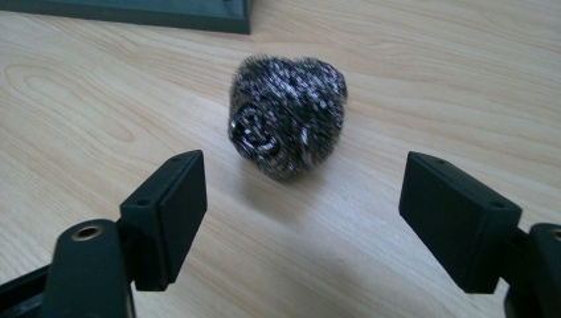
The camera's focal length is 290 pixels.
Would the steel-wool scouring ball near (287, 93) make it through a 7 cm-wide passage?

Yes.

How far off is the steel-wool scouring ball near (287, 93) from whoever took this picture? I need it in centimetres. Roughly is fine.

Looks like 12 cm.

